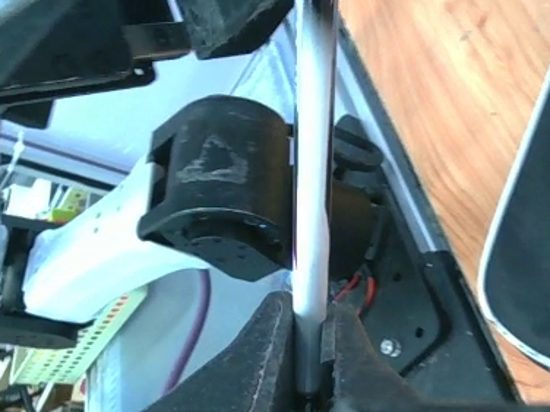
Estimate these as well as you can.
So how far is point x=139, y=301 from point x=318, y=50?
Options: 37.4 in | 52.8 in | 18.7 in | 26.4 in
26.4 in
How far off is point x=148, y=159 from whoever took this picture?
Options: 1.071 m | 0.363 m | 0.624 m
0.363 m
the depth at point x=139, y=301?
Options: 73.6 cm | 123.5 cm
73.6 cm
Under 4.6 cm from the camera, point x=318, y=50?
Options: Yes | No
No
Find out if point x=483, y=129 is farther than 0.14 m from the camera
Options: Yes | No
Yes
